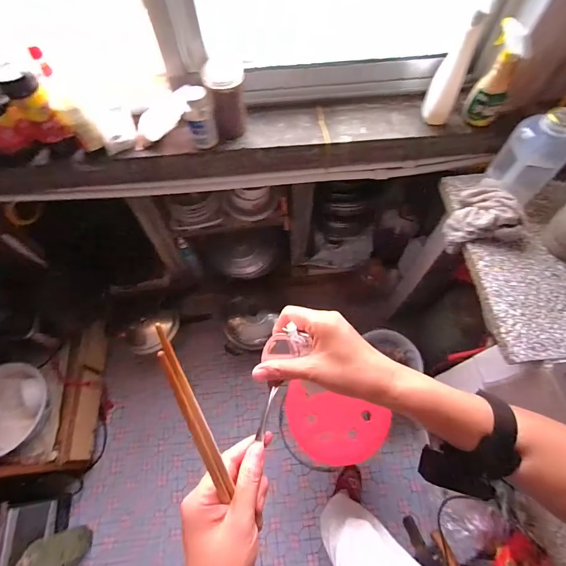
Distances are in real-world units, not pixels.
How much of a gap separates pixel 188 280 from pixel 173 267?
8.7 cm

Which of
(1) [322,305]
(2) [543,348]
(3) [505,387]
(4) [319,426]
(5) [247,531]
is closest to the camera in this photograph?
(5) [247,531]

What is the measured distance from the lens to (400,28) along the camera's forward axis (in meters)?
0.736

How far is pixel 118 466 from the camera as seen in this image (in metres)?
1.317

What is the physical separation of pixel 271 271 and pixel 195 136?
0.770 m

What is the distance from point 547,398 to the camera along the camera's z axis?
0.678m

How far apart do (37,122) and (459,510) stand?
1.542m

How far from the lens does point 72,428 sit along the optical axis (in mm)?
1185

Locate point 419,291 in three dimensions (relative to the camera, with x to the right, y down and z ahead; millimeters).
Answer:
(500, 32, 1242)

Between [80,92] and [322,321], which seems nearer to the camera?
[322,321]

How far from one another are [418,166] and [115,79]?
775 millimetres

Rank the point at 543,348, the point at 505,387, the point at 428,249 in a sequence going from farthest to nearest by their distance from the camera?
the point at 428,249 > the point at 505,387 > the point at 543,348

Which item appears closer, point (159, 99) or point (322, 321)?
point (322, 321)

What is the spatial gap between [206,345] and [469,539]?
1.126 meters

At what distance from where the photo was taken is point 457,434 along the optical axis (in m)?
0.327

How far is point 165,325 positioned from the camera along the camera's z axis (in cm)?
135.0

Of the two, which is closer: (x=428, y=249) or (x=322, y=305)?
(x=428, y=249)

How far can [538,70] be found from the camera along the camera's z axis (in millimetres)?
739

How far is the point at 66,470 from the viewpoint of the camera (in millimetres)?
1174

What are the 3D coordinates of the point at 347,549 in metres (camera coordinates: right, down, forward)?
(0.156, 0.648, 0.822)

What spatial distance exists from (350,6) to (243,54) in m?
0.254

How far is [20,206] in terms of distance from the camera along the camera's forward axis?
3.248ft

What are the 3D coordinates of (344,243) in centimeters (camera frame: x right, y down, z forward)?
(25.3, -16.2, 138.0)
